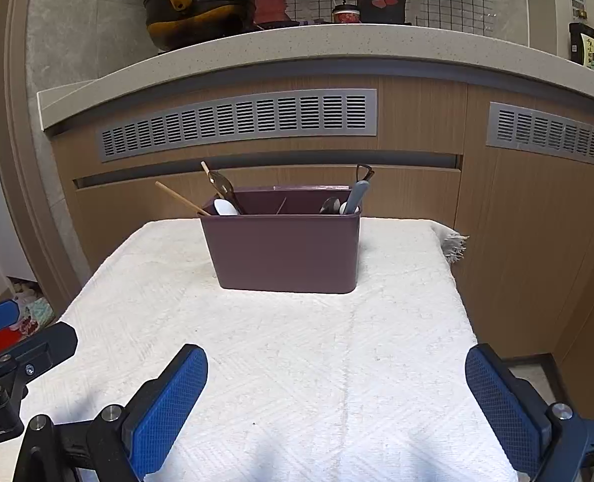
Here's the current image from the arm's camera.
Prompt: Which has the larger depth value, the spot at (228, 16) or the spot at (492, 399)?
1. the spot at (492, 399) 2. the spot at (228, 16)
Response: 2

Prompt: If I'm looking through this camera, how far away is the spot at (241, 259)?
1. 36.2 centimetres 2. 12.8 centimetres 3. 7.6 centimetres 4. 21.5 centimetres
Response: 1

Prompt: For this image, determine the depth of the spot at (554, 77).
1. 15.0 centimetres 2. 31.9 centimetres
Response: 2

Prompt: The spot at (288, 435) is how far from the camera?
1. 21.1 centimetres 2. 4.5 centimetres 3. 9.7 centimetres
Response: 1

